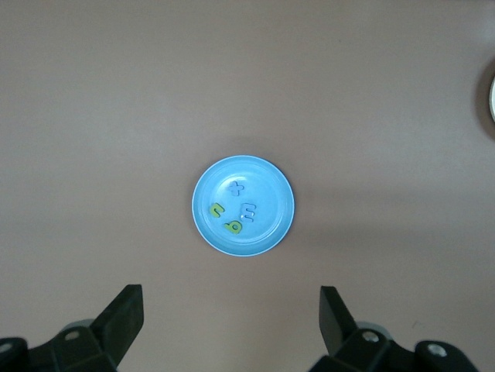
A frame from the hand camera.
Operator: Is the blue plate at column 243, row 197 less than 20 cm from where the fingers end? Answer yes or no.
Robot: No
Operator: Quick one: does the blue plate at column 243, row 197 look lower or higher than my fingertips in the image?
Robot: Higher
